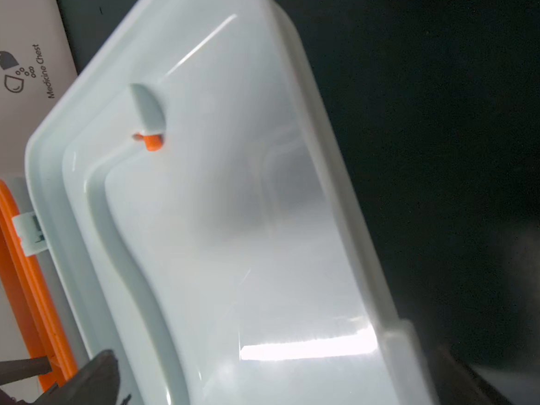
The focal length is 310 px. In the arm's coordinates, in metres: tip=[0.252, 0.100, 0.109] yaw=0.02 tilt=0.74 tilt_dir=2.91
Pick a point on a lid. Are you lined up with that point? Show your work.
Lid: pixel (210, 233)
Where the gripper would land if lowered straight down: (307, 333)
Gap right in the picture ≈ -0.046 m
Gap up in the picture ≈ 0.023 m
Picture right, in the arm's axes = (cos(yaw), sin(yaw)) = (cos(0.02), sin(0.02)) = (1.000, 0.020)
Picture up, in the arm's axes = (-sin(yaw), cos(yaw)) = (-0.020, 1.000)
Move = gap right × picture right + gap up × picture up = -0.046 × (1.000, 0.020) + 0.023 × (-0.020, 1.000) = (-0.046, 0.022) m
Goal = tip + move = (0.252, 0.100) + (-0.046, 0.022) = (0.206, 0.122) m
Distance to move = √((-0.046)² + 0.022²) = 0.051 m
Lined up (within 0.02 m)? 0.051 ≥ 0.02, so no
